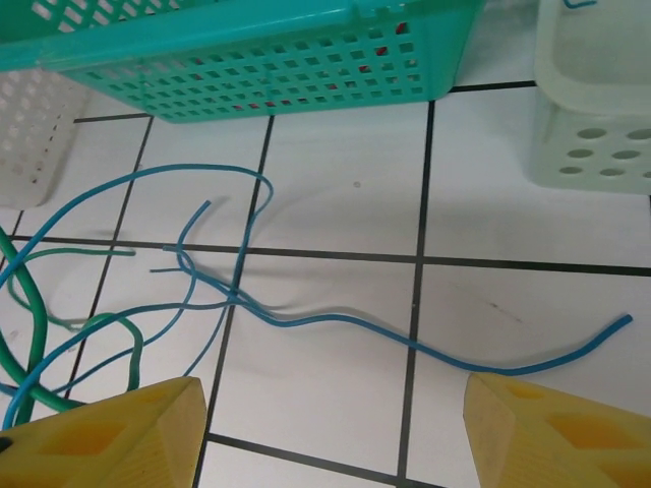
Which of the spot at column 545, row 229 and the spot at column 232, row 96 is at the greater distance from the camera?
the spot at column 232, row 96
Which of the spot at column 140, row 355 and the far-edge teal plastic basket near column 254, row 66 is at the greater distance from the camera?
the spot at column 140, row 355
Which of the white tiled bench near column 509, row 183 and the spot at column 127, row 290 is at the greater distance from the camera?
the spot at column 127, row 290
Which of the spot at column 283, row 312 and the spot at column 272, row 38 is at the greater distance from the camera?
the spot at column 283, row 312
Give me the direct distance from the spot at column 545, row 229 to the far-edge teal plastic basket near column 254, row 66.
15.6 cm
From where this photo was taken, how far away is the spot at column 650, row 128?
12.9 cm
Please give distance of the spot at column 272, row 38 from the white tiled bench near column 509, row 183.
12.9 cm
